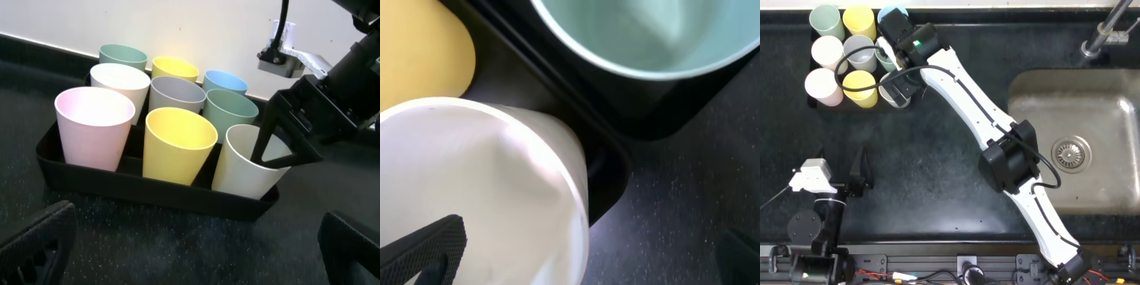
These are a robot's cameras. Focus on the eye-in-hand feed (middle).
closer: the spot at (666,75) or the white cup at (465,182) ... The spot at (666,75).
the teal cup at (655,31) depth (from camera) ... 14.4cm.
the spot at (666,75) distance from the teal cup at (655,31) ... 8.0cm.
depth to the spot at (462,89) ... 16.5cm.
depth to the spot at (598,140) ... 16.2cm.
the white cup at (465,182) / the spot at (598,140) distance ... 8.2cm.
